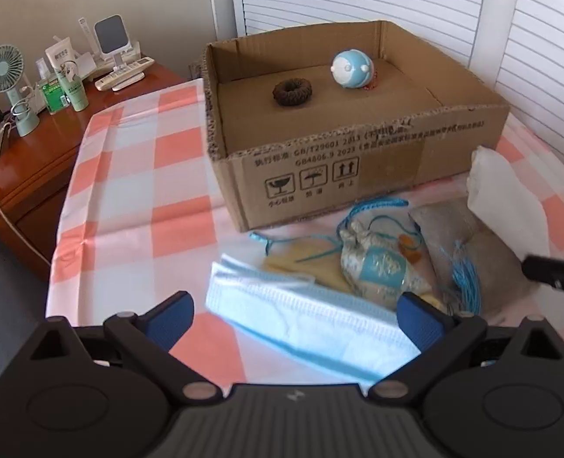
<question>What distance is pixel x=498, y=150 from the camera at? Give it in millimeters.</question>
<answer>294 millimeters.</answer>
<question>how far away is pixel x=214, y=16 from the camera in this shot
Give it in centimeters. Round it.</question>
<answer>Its depth is about 85 centimeters.</answer>
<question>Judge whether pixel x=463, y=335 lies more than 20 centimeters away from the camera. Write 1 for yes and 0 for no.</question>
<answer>0</answer>
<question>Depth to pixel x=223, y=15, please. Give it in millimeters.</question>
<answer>853 millimeters.</answer>
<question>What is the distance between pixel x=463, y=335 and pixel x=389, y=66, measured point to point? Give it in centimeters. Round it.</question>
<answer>Just about 42 centimeters.</answer>
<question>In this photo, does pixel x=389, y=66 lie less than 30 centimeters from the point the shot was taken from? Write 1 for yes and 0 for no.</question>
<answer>0</answer>
